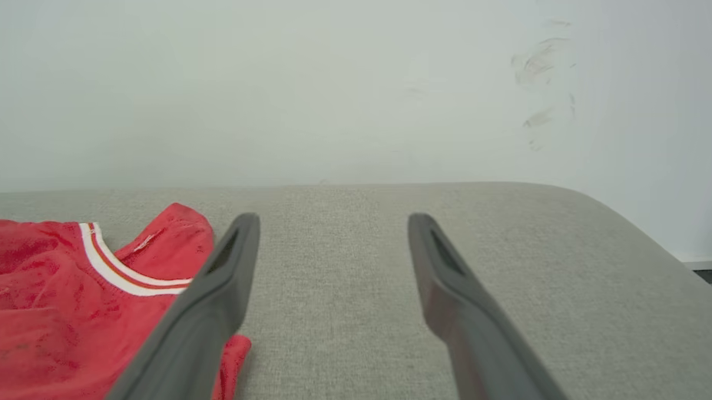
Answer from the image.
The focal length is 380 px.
Measured in 3D, the distance from the spot at pixel 75,4 to the pale wall @ 300,46 is 32.2 cm.
The estimated depth of the spot at pixel 73,8 from the camera is 49.1 cm.
The pale wall @ 300,46 is at a depth of 54.1 cm.
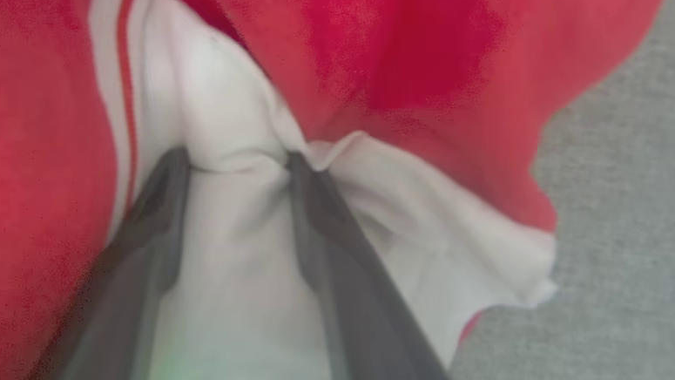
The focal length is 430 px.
Measured in 3D, the distance from the spot at pixel 496,349 to the spot at pixel 671,44 is 6.8 cm.
The estimated depth of the spot at pixel 596,169 from the camera is 8.9 cm.
The spot at pixel 624,114 is at a depth of 8.6 cm.
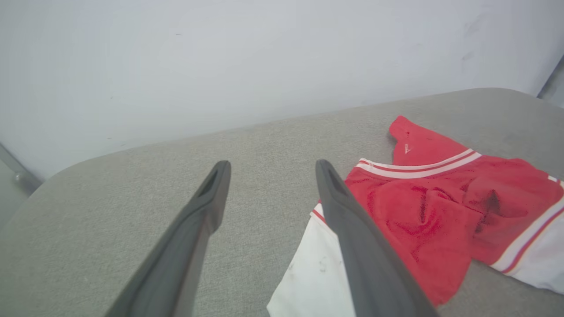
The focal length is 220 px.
Measured in 3D, the distance from the spot at pixel 369,194 to the garment @ 418,207 is 5.2 cm.
The estimated depth of the spot at pixel 431,92 from the camera is 72.8 cm.
The garment @ 418,207 is at a depth of 22.9 cm.
